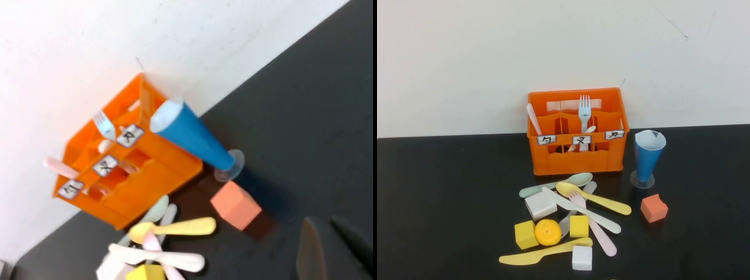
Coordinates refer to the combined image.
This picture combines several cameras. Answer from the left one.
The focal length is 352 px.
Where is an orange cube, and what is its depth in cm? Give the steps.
Position in the image: (235, 204)
Endpoints: (219, 189), (251, 222)
Size in the image = sqrt((251 - 219)**2 + (222 - 189)**2) = 46 px
True size ~ 5.4 cm
Distance from the camera = focal length * true size / size in the image = 352 * 5.4 / 46 = 41.3 cm
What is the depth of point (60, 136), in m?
0.662
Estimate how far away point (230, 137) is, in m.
0.550
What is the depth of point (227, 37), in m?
0.570
